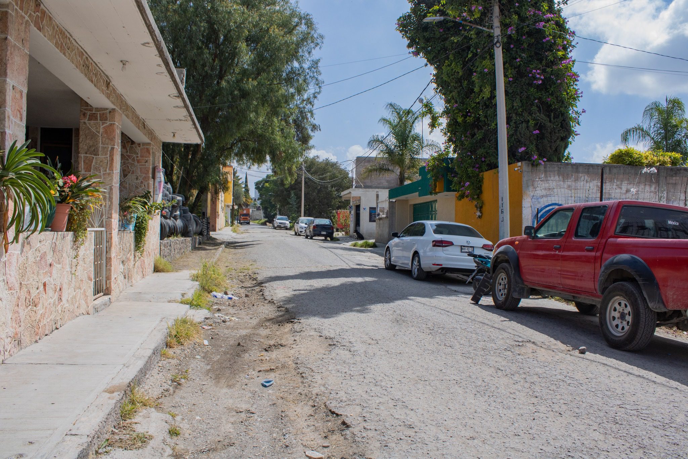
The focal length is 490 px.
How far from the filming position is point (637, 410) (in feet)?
12.9

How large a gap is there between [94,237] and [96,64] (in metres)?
2.67

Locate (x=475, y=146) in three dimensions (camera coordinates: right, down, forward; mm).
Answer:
(4584, -2884, 17016)

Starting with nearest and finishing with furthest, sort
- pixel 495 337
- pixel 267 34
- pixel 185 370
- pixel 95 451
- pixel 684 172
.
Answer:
pixel 95 451 → pixel 185 370 → pixel 495 337 → pixel 684 172 → pixel 267 34

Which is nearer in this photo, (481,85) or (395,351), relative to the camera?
(395,351)

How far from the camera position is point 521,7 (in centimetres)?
1478

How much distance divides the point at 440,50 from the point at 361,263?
8106 millimetres

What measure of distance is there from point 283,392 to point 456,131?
1470 cm

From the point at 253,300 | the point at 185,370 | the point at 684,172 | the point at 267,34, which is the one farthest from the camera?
the point at 267,34

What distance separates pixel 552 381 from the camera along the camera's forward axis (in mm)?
4578

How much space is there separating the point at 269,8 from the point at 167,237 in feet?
39.5

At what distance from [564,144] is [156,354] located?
14.1 m

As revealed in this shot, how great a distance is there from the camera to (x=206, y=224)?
87.9 feet

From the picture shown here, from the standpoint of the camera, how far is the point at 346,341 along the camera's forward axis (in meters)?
5.99

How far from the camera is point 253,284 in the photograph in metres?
11.7

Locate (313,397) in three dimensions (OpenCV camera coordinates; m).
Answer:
(-0.27, 1.47, 4.29)

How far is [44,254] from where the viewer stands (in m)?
5.30

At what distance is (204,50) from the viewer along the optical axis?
19469 mm

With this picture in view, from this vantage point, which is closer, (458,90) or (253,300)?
(253,300)

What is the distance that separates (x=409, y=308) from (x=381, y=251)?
1619cm

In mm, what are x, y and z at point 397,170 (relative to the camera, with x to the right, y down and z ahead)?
(3735, -4049, 33906)

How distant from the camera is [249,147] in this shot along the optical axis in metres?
22.6

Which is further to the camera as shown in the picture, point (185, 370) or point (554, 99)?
point (554, 99)
